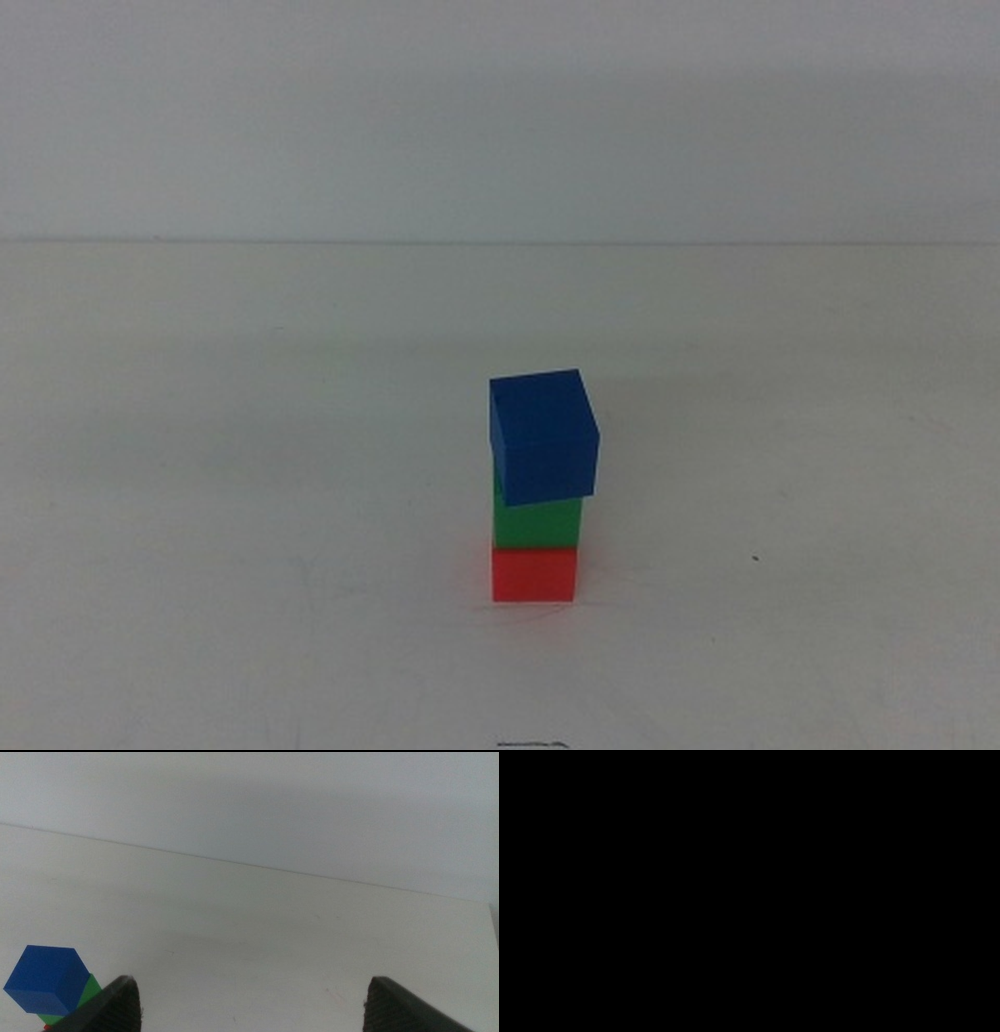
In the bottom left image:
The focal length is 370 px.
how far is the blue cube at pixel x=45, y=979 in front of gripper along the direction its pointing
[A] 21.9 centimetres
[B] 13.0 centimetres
[A]
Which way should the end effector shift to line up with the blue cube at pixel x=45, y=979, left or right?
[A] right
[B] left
[B]
